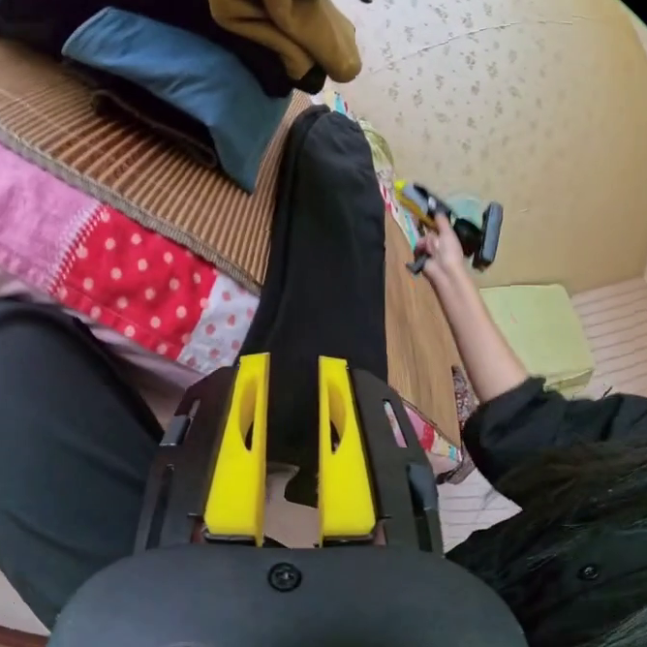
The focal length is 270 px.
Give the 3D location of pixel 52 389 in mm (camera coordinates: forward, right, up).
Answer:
(133, -197, -41)

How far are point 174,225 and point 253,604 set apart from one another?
27.8cm

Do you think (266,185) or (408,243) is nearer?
(266,185)

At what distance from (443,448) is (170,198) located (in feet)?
3.450

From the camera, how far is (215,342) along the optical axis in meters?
0.257

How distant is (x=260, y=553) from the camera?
4.3 centimetres

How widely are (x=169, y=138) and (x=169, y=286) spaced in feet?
0.665

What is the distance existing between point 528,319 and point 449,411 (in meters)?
2.148

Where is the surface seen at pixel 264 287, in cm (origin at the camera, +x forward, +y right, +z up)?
(29.6, -6.3, 4.1)

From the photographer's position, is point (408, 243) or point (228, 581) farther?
point (408, 243)

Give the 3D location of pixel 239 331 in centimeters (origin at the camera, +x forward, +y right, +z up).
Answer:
(27.5, -8.6, -0.7)

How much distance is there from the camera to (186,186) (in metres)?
0.262

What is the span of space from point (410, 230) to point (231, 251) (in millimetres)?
1521

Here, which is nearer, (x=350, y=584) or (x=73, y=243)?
(x=350, y=584)

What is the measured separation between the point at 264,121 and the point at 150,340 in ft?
1.026

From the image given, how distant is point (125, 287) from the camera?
7.55 inches

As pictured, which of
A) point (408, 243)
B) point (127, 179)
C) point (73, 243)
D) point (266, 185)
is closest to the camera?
point (73, 243)

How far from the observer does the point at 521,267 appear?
251.2 centimetres

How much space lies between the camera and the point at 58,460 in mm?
114

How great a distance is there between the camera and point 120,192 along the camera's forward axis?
0.634 feet

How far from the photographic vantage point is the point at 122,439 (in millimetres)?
172

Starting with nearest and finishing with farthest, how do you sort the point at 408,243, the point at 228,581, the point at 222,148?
1. the point at 228,581
2. the point at 222,148
3. the point at 408,243

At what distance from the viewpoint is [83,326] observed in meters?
0.178
